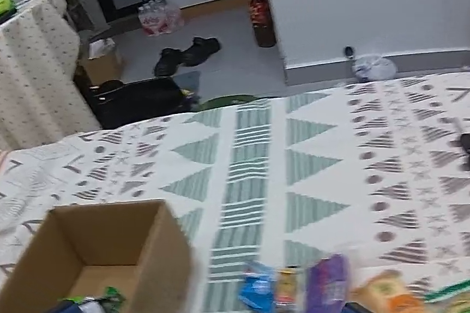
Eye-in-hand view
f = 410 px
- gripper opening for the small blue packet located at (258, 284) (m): 0.033
